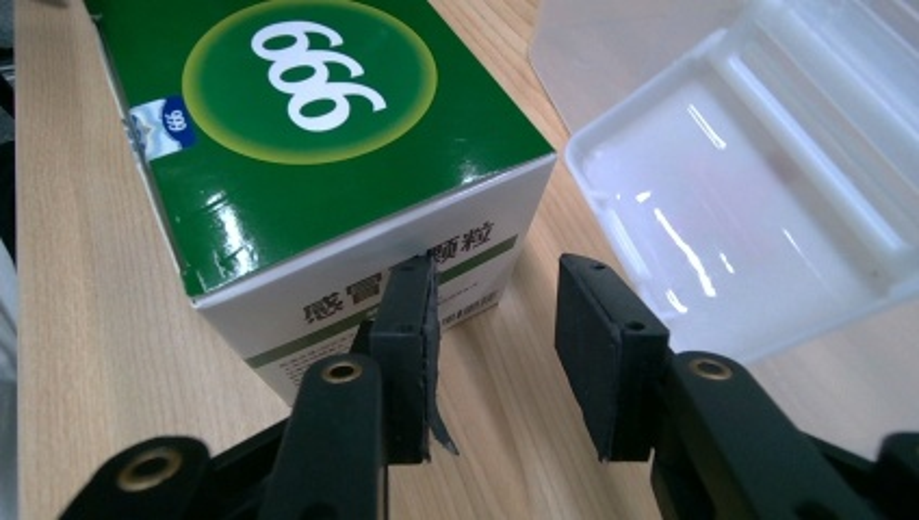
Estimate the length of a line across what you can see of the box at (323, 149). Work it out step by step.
Actual span: about 6.7 cm
Edges: (158, 211), (498, 85)
Span in the image = sqrt((498 - 158)^2 + (211 - 85)^2) = 363 px
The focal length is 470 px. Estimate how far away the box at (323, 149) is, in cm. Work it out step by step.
Distance = focal length * actual span / span in the image = 470 * 6.7 / 363 = 8.7 cm
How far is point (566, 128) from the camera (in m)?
0.209
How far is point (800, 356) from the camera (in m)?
0.167
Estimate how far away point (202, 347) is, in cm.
14.8
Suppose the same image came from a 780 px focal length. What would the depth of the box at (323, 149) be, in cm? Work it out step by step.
Distance = focal length * actual span / span in the image = 780 * 6.7 / 363 = 14.4 cm
